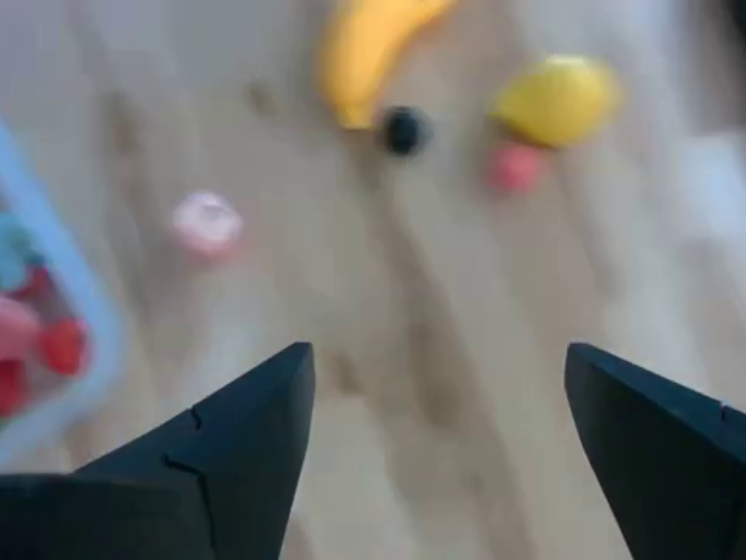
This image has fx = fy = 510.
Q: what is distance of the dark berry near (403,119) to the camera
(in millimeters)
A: ~242 millimeters.
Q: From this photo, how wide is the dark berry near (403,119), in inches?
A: ~0.8 inches.
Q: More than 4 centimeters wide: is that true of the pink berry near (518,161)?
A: No.
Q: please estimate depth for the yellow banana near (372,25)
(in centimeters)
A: ~23.4 centimeters.
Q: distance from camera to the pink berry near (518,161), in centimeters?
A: ~24.7 centimeters.
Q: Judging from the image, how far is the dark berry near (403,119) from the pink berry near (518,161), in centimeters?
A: ~5.9 centimeters.
